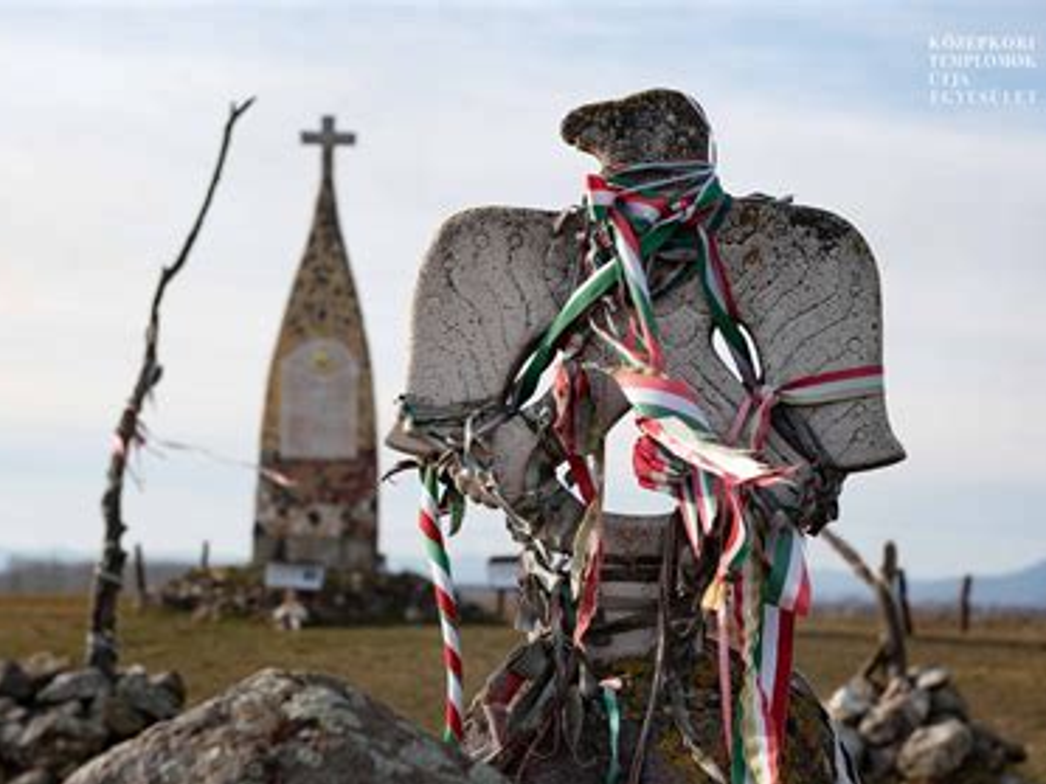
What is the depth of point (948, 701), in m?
12.984
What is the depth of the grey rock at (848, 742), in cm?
1267.2
